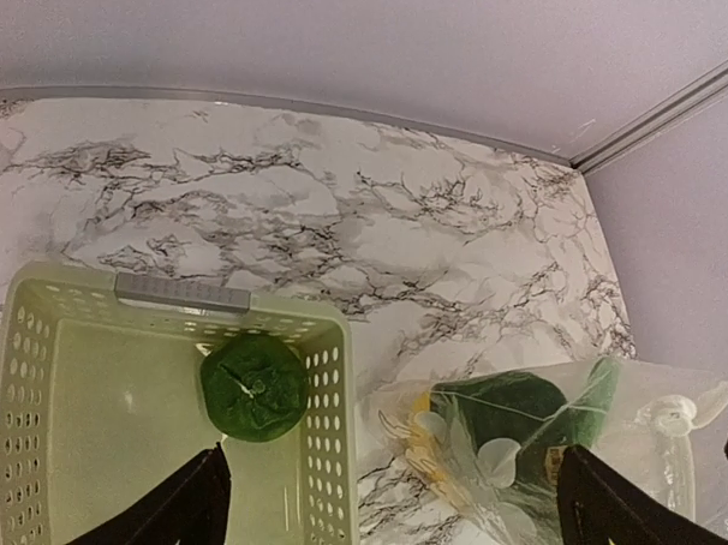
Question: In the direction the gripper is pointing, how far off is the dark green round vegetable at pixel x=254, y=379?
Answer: Something like 12.1 cm.

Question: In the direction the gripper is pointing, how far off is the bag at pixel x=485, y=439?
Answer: Something like 8.3 cm.

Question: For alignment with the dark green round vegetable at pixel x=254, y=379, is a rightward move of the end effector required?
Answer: Nope.

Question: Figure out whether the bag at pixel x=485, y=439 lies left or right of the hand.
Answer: That's right.

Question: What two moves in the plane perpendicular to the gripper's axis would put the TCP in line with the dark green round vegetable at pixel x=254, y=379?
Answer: It's 8.4 cm to the left and 7.5 cm down.

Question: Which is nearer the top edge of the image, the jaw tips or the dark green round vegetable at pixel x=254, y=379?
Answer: The dark green round vegetable at pixel x=254, y=379 is nearer the top of the image than the jaw tips.

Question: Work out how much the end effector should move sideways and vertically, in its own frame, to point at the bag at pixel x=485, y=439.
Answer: To center the bag at pixel x=485, y=439 on the tool axis, the gripper moves 5.2 cm to the right and 8.4 cm down.

